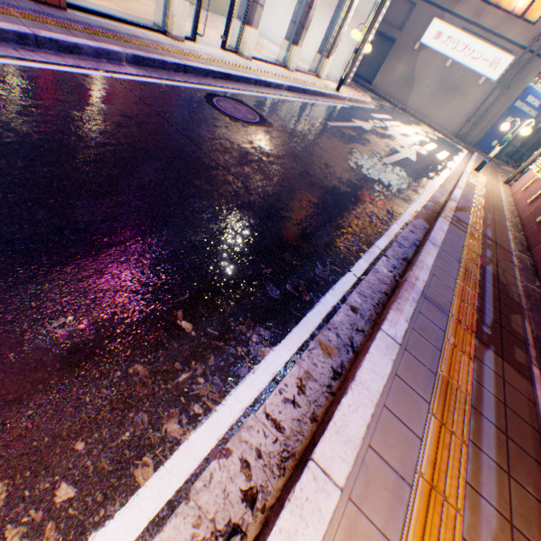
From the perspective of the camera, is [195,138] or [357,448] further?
[195,138]

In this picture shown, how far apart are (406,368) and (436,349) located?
573 millimetres

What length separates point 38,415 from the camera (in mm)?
1389

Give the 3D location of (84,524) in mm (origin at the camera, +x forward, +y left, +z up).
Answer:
(1207, 828, -1133)

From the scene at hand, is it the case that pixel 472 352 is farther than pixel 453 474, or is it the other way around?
pixel 472 352

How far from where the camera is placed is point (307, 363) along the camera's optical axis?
2.21 meters

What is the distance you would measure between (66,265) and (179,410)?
135cm

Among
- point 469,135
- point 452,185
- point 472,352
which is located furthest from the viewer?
point 469,135

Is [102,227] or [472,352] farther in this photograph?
[472,352]

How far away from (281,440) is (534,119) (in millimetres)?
29485

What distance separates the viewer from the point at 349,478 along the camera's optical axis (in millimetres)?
1555

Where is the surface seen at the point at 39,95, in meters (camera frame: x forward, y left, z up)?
(3.35, 2.86, 2.16)

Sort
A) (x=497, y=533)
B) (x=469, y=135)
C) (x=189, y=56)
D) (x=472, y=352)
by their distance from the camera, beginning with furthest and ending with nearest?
(x=469, y=135) > (x=189, y=56) > (x=472, y=352) > (x=497, y=533)

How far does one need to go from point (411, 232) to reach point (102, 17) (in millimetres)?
7964

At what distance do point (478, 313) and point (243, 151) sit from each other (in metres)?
4.19

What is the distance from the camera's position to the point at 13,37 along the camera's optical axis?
3854 millimetres

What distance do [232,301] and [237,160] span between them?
9.13 ft

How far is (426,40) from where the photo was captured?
1986cm

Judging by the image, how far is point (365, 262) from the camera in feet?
12.0

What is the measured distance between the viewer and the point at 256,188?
3.89 meters

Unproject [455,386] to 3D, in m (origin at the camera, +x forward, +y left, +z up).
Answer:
(2.40, -1.64, -1.03)

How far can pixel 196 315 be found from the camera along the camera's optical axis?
213cm

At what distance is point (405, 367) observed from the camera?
7.63 ft
